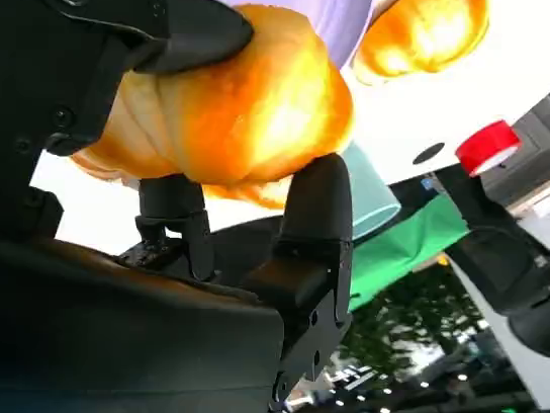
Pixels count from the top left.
[request] depth of the surface at (435,107)
Reply in plain English.
[reply] Estimated at 1.5 ft.
[request] depth of the surface at (472,374)
Reply in plain English.
[reply] Estimated at 12.4 ft.
[request] depth of the surface at (370,313)
Reply in plain English.
[reply] Estimated at 13.0 ft.
